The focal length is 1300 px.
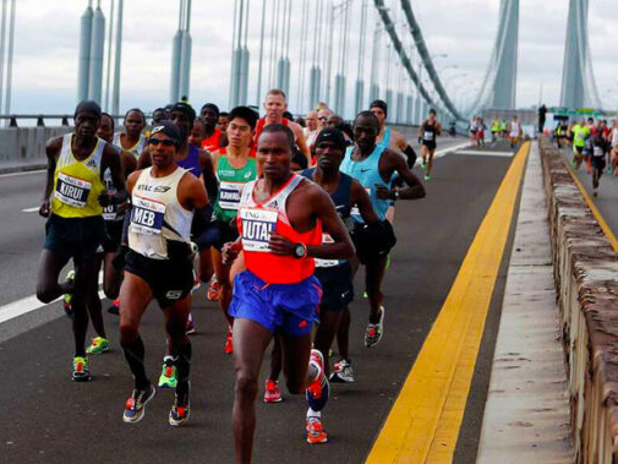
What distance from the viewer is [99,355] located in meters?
8.80

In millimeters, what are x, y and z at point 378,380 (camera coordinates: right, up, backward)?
(441, -936, -8206)

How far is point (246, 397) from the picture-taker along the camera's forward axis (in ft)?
18.3

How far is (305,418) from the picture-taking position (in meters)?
7.13

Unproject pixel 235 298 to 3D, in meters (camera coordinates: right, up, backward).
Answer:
(-0.34, -0.31, -6.05)

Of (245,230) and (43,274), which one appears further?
(43,274)

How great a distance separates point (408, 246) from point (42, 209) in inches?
357

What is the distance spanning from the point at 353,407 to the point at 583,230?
119 inches

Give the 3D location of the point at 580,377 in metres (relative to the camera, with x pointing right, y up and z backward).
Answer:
(1.27, -0.68, -6.08)

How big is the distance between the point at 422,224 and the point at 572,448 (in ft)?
46.4

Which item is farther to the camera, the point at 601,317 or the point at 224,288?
the point at 224,288

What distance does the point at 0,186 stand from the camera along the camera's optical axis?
24.6 m

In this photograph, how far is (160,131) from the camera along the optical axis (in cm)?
729

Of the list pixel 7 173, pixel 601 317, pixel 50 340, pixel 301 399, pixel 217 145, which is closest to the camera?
pixel 601 317

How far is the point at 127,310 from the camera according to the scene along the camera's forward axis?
279 inches

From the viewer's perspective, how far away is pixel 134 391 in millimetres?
7054

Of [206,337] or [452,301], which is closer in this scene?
[206,337]

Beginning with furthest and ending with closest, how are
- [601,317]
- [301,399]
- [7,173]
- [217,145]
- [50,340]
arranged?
1. [7,173]
2. [217,145]
3. [50,340]
4. [301,399]
5. [601,317]

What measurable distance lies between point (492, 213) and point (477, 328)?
12.9 metres

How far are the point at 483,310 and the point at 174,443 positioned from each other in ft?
17.3

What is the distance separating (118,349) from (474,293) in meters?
4.45

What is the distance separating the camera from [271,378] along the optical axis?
7.55 metres

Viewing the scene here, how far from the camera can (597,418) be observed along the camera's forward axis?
15.2 ft
